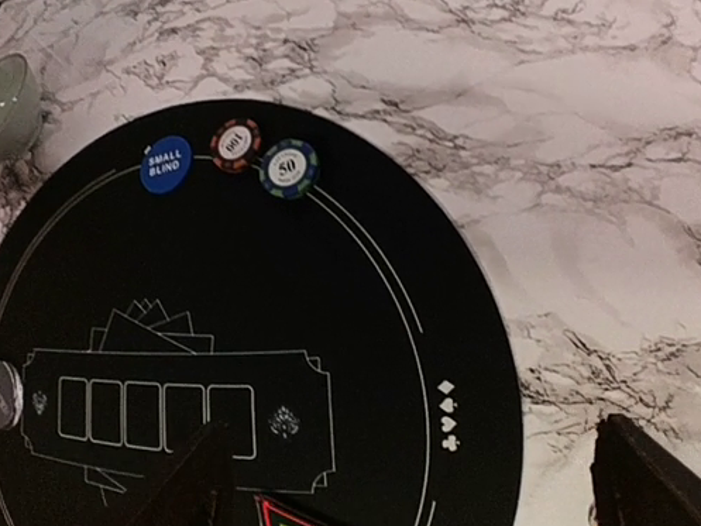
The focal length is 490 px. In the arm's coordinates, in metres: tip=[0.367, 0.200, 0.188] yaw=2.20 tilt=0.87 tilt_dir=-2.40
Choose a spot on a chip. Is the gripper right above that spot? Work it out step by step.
Chip: pixel (234, 144)
Spot straight below the gripper: (454, 423)
Error right in the picture ≈ -0.144 m
Error up in the picture ≈ 0.181 m
Picture right, in the arm's axes = (cos(yaw), sin(yaw)) = (cos(2.20), sin(2.20)) = (-0.589, 0.808)
Picture up, in the arm's axes = (-sin(yaw), cos(yaw)) = (-0.808, -0.589)
Move = error right × picture right + error up × picture up = -0.144 × (-0.589, 0.808) + 0.181 × (-0.808, -0.589) = (-0.061, -0.223) m
Goal = tip + move = (0.367, 0.200) + (-0.061, -0.223) = (0.306, -0.023) m
Length of the move = √((-0.061)² + (-0.223)²) = 0.231 m
Lined up (within 0.02 m)? 0.231 ≥ 0.02, so no
